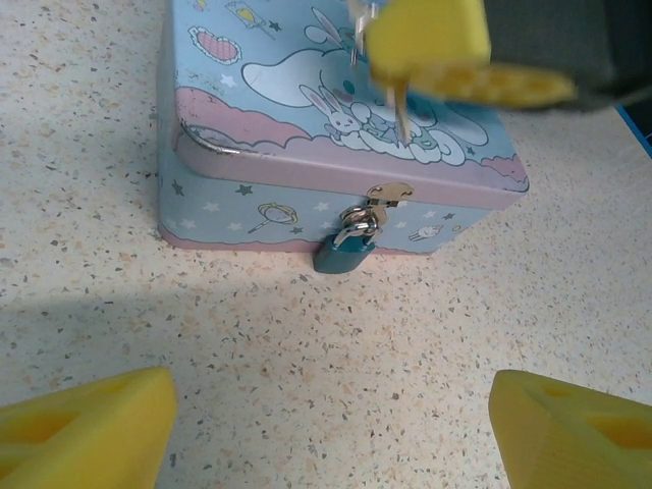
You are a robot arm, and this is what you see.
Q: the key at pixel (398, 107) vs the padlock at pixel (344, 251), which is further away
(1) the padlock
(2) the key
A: (1) the padlock
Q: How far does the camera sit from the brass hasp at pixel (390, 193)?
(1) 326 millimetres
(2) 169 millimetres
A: (2) 169 millimetres
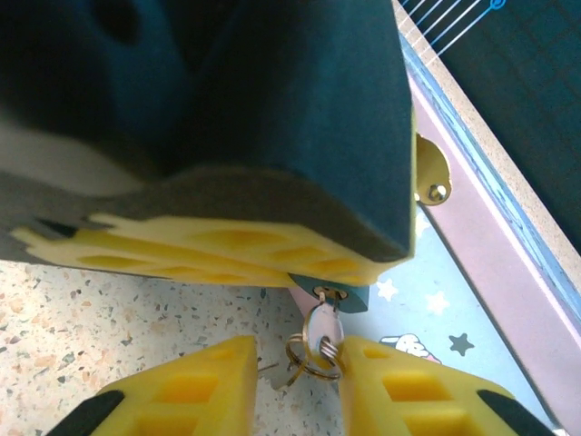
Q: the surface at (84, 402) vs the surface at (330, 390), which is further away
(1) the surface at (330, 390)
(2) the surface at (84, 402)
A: (1) the surface at (330, 390)
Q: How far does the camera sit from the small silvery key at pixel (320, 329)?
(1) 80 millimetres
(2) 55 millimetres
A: (1) 80 millimetres
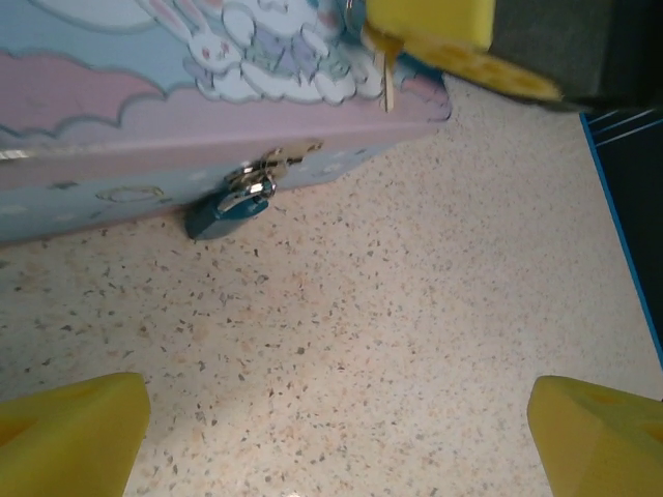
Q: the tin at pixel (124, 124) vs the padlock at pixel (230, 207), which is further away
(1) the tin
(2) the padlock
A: (2) the padlock
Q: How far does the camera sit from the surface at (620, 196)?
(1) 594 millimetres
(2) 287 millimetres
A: (1) 594 millimetres
